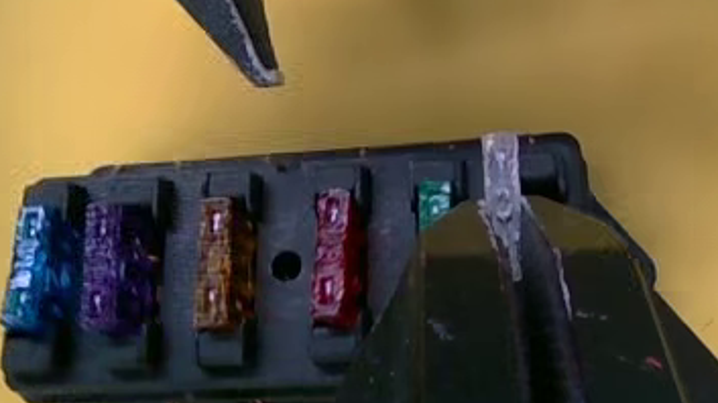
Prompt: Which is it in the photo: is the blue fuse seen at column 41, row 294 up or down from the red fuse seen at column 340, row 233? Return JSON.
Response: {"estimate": "down"}

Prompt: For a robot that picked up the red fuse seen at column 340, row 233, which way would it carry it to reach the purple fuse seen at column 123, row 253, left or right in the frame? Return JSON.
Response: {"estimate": "left"}

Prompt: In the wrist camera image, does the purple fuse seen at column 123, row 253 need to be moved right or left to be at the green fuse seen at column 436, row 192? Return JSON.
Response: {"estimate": "right"}

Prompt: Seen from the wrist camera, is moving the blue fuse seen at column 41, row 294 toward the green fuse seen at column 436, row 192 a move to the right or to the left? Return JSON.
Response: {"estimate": "right"}

